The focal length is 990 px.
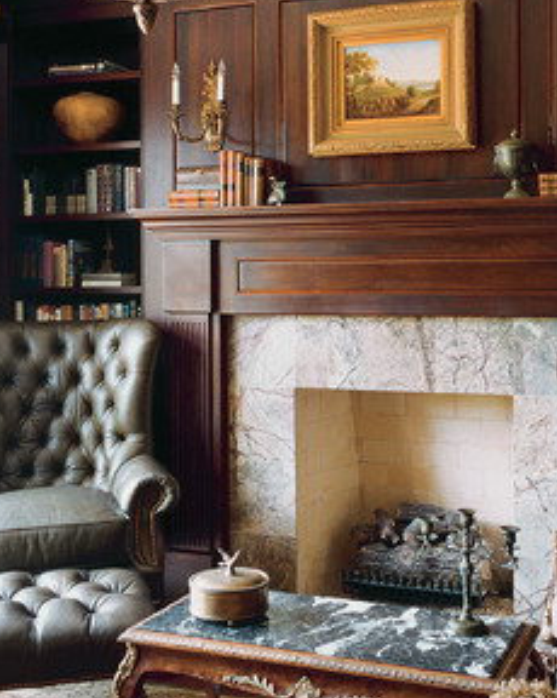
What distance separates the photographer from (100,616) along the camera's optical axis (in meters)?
2.86

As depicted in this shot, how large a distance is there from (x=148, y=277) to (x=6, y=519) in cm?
133

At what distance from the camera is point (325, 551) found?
4.19m

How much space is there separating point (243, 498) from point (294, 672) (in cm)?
173

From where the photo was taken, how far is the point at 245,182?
3931 mm

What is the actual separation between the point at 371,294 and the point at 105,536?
132 centimetres

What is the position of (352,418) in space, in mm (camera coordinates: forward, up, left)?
(4466, -311, -339)

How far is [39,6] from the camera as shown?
454 centimetres

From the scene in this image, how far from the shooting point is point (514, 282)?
3.52m

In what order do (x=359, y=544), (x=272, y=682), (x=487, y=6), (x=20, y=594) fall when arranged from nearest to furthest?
(x=272, y=682) → (x=20, y=594) → (x=487, y=6) → (x=359, y=544)

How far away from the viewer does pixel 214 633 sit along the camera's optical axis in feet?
8.43

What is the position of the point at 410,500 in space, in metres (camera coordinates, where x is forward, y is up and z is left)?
(4.38, -0.67, -0.59)

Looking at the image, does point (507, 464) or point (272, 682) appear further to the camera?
point (507, 464)

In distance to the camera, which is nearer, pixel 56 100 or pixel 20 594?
pixel 20 594

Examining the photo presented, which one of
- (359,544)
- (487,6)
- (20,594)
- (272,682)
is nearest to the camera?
(272,682)

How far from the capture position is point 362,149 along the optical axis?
3.82 m

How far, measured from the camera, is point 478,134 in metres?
3.66

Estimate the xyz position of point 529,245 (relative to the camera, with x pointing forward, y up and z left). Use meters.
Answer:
(3.48, 0.37, -0.90)

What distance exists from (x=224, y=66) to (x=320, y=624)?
96.6 inches

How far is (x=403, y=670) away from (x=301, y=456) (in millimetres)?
1800

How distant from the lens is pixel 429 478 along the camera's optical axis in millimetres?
4360

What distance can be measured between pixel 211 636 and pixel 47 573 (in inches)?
35.7
